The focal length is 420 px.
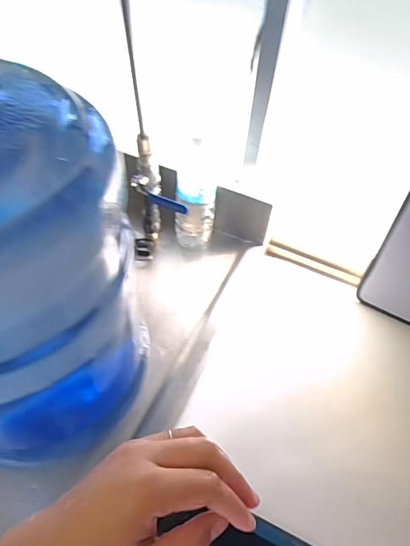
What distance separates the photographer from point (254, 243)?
0.749 meters

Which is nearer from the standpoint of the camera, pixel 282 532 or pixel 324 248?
pixel 282 532

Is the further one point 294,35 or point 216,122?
point 216,122

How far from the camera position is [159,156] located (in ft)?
2.026

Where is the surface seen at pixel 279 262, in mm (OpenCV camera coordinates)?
(135, -19, 752)

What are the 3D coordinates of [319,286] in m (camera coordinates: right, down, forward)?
(0.204, 0.024, 0.737)

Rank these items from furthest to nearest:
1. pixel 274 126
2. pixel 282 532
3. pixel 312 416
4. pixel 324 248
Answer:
1. pixel 324 248
2. pixel 274 126
3. pixel 312 416
4. pixel 282 532

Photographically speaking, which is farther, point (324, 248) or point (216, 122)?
point (324, 248)

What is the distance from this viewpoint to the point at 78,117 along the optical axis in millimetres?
317

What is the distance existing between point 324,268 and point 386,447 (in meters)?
0.300

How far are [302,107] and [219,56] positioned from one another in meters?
0.142

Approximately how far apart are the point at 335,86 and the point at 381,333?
15.39 inches

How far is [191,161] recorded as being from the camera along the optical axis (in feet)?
2.096

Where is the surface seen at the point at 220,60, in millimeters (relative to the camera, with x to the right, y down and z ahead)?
(23, -309, 603)

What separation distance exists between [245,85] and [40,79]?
0.374 metres

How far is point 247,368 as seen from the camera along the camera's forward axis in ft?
1.879

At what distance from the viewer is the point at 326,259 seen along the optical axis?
72.7cm

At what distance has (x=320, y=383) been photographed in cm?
58.6

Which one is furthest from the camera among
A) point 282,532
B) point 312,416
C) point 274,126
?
point 274,126

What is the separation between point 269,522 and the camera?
495 mm

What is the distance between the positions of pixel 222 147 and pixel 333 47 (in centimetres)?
20.8

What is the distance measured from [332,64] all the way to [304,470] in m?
0.519

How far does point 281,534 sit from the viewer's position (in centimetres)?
50.2
